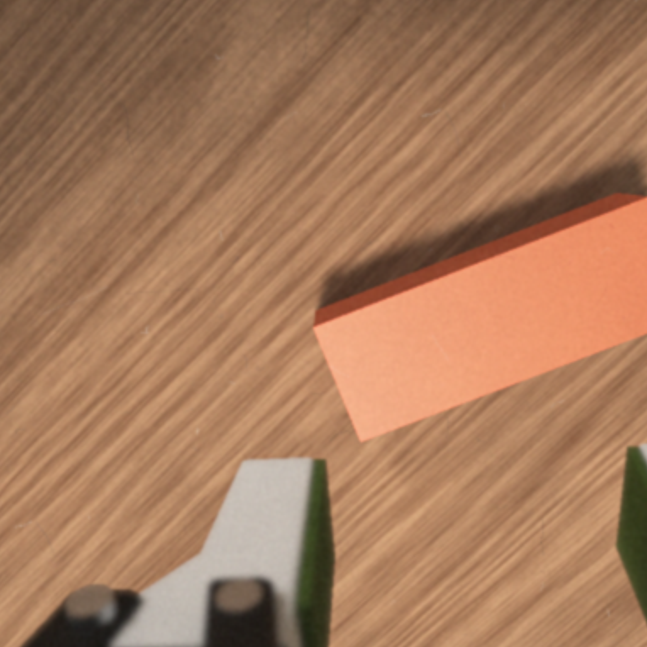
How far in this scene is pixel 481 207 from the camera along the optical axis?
291 millimetres

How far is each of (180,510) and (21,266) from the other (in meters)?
0.111

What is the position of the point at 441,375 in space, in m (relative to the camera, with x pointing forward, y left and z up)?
(0.272, -0.041, -0.018)

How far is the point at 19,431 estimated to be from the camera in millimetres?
311

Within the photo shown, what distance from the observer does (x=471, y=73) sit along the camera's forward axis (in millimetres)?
282

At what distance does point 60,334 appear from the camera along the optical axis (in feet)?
0.994

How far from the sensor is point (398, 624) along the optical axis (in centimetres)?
32.6

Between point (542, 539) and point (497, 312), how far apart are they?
0.111m

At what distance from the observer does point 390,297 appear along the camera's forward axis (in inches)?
10.53

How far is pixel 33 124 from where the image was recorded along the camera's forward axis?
28.8cm

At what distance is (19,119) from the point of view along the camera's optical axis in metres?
0.288

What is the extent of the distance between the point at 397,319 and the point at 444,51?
0.096 metres

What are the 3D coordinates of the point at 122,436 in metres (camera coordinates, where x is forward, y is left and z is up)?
(0.311, 0.078, -0.044)
